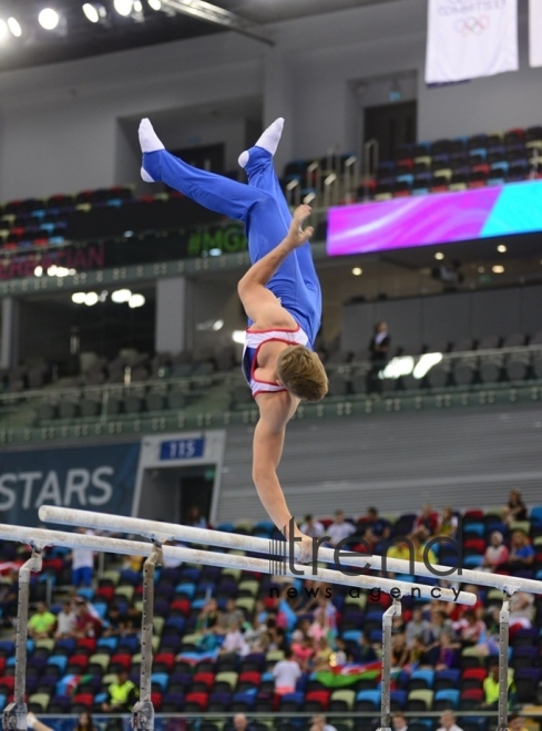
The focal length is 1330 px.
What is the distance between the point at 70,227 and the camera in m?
24.0

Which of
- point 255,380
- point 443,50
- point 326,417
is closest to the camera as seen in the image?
point 255,380

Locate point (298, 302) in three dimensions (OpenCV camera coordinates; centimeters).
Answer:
(13, -30, 631)

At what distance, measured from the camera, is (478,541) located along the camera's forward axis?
590 inches

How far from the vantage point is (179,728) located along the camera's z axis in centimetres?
1065

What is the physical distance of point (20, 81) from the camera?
27922 millimetres

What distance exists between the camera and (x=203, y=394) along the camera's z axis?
65.3 ft

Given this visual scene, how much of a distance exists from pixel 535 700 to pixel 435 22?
8.03 meters

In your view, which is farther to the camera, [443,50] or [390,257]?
[390,257]

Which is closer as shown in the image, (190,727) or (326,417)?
(190,727)

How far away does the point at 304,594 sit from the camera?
1438 cm

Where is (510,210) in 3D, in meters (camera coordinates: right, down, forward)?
(3.46, -2.23, 19.22)

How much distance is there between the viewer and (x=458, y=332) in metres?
21.4

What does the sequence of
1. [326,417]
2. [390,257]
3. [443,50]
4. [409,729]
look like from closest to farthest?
[409,729]
[443,50]
[326,417]
[390,257]

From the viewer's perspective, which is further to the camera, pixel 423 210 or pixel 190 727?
pixel 423 210

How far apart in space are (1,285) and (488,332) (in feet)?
29.2

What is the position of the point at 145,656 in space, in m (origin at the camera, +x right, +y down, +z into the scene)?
(-0.54, 1.25, 5.72)

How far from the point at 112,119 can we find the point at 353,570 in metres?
16.4

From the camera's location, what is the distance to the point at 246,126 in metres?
26.9

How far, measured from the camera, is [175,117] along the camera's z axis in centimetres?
2709

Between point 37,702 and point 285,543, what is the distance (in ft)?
29.6

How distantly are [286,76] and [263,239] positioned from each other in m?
19.1

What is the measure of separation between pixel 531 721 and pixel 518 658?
8.01ft
